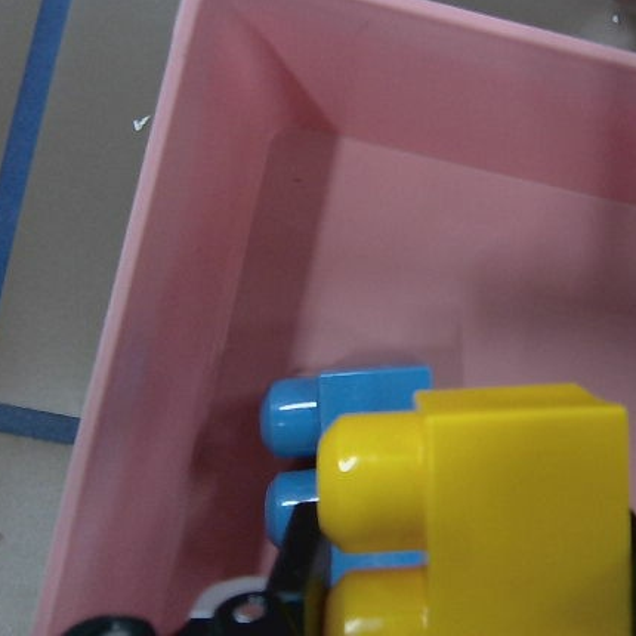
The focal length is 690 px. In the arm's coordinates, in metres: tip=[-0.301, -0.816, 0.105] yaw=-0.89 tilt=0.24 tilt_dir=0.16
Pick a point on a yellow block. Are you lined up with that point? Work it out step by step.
Yellow block: pixel (502, 481)
Spot straight below the gripper: (472, 529)
Gap right in the image ≈ 0.001 m
Gap up in the image ≈ 0.016 m
Image right, in the arm's axes = (cos(yaw), sin(yaw)) = (cos(-0.89), sin(-0.89)) = (0.629, -0.777)
Image up, in the arm's axes = (-sin(yaw), cos(yaw)) = (0.777, 0.629)
Move = gap right × image right + gap up × image up = 0.001 × (0.629, -0.777) + 0.016 × (0.777, 0.629) = (0.013, 0.009) m
New position = tip + move = (-0.301, -0.816) + (0.013, 0.009) = (-0.288, -0.807) m
Distance to move = √(0.013² + 0.009²) = 0.016 m
Lined up (within 0.02 m)? 0.016 < 0.02, so yes
